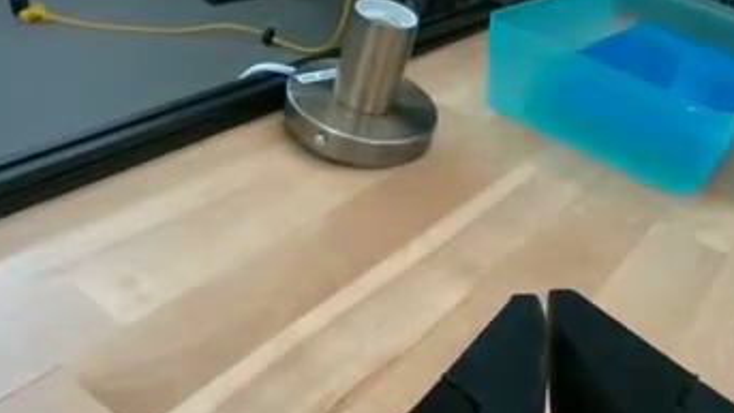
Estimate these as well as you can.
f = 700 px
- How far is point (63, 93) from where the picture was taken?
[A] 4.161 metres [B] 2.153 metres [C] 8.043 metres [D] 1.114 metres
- [B] 2.153 metres
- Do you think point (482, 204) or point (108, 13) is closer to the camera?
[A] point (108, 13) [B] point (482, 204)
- [B] point (482, 204)
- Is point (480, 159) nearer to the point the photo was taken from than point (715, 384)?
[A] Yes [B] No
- [B] No
